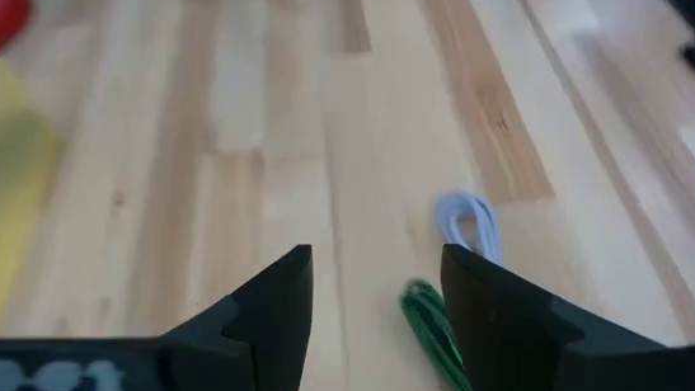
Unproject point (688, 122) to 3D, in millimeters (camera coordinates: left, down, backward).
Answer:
(-219, -47, -264)

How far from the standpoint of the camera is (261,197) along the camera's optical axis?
267mm

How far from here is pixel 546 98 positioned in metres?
0.285

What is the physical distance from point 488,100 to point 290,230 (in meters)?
0.165

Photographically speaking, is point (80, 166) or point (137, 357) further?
point (80, 166)

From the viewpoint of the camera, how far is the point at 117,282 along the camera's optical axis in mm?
245

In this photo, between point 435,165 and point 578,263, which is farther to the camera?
point 435,165

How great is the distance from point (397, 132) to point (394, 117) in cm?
1.4

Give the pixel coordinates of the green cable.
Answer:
[433,331]

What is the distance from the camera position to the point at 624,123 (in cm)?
26.8

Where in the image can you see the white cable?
(470, 218)

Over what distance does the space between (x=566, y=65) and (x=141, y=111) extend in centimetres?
32.5

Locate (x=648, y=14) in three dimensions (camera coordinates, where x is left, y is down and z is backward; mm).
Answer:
(-234, -141, -318)

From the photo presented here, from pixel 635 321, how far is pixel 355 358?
141 millimetres

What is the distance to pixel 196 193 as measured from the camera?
27.4 cm

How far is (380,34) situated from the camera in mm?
337

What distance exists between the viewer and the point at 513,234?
23.6 cm

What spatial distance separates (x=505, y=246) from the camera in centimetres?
23.2

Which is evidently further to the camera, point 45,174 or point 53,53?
point 53,53
